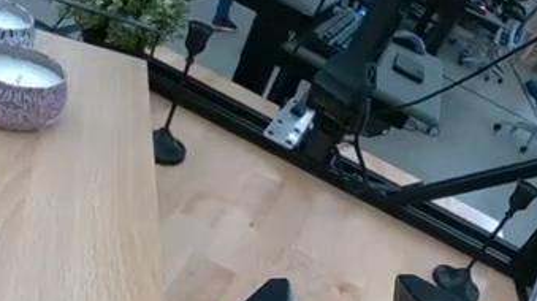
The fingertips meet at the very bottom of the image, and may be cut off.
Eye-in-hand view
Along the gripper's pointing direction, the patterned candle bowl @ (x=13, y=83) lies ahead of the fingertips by 23.2 cm.
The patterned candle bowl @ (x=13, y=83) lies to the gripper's left.
